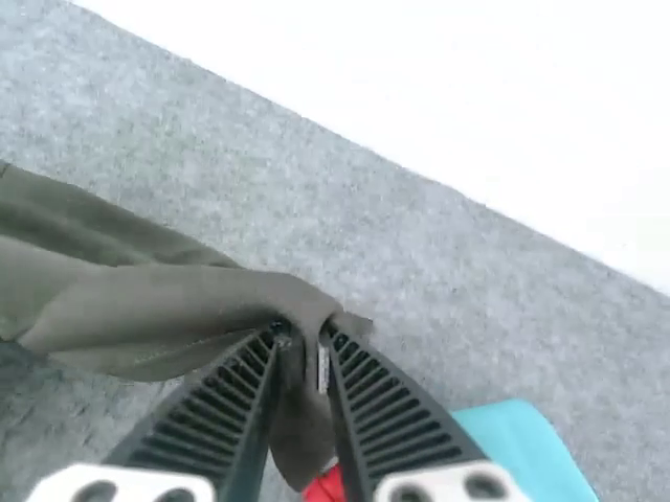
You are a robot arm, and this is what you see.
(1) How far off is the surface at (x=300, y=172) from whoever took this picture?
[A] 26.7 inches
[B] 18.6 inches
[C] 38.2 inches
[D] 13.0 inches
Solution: [B] 18.6 inches
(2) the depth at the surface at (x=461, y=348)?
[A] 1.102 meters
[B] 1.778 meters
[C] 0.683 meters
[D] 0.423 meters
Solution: [D] 0.423 meters
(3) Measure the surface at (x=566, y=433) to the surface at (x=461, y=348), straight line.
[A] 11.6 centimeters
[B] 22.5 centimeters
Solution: [A] 11.6 centimeters
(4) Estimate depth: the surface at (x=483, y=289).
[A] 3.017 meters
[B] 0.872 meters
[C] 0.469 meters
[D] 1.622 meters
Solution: [C] 0.469 meters
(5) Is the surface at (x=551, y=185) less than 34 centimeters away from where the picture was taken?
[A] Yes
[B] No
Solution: [B] No
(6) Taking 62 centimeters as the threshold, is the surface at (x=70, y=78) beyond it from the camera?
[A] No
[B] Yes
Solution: [A] No
